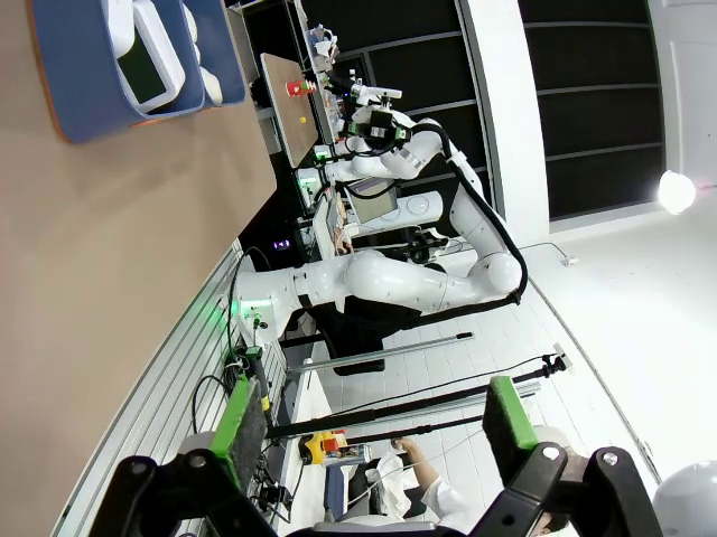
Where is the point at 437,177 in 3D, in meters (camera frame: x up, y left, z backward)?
(1.053, -0.863, -4.253)

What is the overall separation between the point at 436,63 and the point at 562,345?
2961 mm

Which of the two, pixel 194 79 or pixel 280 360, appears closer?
pixel 194 79

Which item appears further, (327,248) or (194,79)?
(327,248)

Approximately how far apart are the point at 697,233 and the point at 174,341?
4.93 meters

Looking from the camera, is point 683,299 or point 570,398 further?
point 683,299

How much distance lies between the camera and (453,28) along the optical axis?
139.97 inches

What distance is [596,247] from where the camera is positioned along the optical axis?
12.337ft

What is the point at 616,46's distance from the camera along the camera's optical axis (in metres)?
3.40

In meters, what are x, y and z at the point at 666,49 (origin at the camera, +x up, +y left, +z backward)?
(2.642, -3.618, -3.205)

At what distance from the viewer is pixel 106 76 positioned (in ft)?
0.90

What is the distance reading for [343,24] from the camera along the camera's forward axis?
139.42 inches

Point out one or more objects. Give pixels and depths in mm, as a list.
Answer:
- basket [78,94]: 282 mm

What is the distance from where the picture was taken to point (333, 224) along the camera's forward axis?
101.40 inches

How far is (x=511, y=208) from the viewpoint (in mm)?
4169

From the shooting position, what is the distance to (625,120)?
3.76m

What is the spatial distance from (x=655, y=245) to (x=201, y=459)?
15.155 ft

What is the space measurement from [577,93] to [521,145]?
946 millimetres
